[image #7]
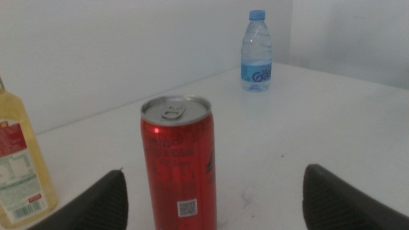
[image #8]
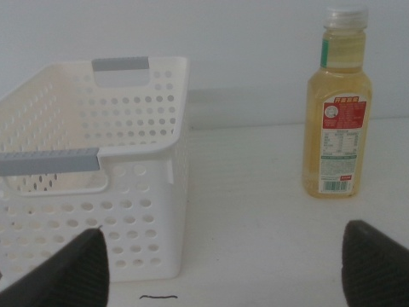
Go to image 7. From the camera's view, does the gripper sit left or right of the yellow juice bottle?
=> right
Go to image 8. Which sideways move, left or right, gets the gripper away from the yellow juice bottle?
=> left
